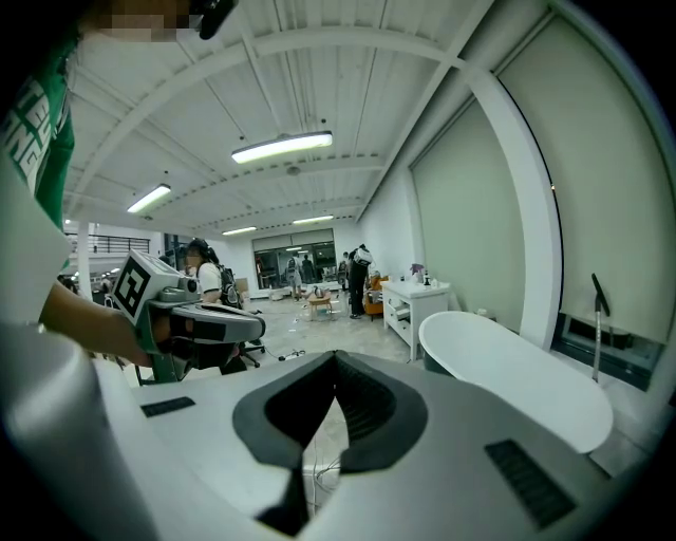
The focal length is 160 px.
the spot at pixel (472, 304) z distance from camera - 136 cm
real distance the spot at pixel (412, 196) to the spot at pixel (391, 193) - 64 cm
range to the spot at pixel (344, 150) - 215 cm
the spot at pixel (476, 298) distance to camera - 131 cm
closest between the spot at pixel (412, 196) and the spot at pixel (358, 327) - The spot at pixel (412, 196)
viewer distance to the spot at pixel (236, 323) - 15 cm
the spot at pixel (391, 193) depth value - 272 cm
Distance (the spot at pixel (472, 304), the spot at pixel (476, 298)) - 10 cm
